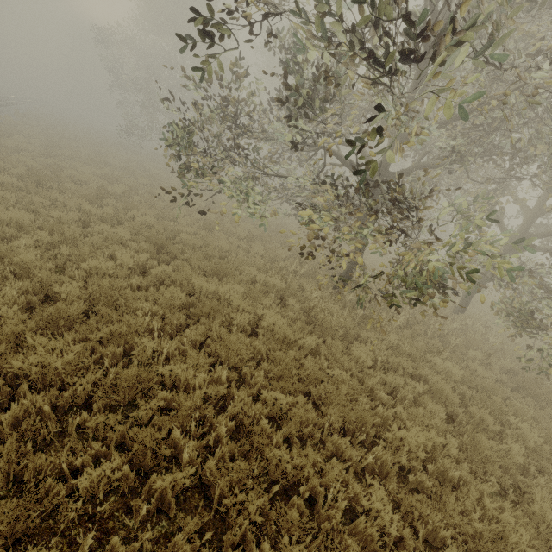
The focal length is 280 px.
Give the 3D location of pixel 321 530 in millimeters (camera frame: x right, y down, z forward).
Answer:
(555, 3111, 3381)

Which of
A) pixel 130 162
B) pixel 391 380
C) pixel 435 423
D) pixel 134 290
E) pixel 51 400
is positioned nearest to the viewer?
pixel 51 400

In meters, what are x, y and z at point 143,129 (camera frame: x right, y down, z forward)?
(-13.27, -14.66, 27.67)

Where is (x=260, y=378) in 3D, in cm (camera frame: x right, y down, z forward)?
(-29, 185, 500)

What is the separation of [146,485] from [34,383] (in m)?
1.98

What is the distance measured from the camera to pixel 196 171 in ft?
26.0

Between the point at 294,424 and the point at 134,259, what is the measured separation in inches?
230

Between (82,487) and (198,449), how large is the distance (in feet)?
4.17

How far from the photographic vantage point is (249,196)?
7.06 meters

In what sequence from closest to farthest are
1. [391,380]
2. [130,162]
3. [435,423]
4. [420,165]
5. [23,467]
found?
[23,467], [435,423], [391,380], [420,165], [130,162]

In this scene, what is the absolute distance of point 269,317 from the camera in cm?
677

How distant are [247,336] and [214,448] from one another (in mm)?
2751

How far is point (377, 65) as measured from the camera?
9.93ft

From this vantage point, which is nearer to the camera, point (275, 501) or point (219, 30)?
point (275, 501)

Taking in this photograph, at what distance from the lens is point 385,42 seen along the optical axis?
329 centimetres

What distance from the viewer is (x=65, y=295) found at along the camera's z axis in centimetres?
524

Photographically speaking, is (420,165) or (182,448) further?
(420,165)

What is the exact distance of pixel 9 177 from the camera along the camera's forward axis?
30.9 feet

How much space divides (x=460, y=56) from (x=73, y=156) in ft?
68.0

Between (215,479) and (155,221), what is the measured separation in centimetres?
996

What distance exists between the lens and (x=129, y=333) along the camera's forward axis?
197 inches

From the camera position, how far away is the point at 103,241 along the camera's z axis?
8.02 metres

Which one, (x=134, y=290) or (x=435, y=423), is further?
(x=134, y=290)
